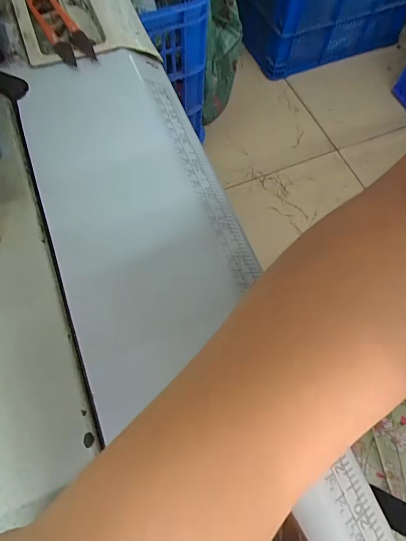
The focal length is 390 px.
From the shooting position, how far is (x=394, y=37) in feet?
4.505

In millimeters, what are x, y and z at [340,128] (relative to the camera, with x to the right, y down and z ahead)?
(419, -432, 1172)

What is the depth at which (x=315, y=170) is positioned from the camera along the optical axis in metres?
1.106

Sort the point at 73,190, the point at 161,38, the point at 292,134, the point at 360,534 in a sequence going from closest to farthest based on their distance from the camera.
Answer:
the point at 360,534 < the point at 73,190 < the point at 161,38 < the point at 292,134

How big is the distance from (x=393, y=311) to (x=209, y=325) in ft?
0.326

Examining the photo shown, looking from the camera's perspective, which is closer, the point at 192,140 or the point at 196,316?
the point at 196,316

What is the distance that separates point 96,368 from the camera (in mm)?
211

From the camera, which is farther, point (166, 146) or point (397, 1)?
point (397, 1)

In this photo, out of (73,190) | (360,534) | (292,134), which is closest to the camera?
(360,534)

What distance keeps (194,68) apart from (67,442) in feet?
2.037

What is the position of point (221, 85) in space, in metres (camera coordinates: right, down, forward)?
(0.039, -0.386, 0.800)

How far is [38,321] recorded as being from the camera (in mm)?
219

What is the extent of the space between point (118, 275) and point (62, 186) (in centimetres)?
7.3

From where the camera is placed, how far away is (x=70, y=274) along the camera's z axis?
0.227m

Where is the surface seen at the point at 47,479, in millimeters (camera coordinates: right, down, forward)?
(-75, 100, 188)

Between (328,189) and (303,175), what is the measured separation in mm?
81

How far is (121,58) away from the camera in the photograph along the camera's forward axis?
29.9 cm

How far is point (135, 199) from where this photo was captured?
0.787ft

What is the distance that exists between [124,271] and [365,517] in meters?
0.181

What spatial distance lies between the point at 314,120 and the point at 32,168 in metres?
1.085

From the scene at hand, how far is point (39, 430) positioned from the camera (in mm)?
197

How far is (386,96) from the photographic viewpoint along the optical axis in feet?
4.030

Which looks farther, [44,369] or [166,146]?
[166,146]
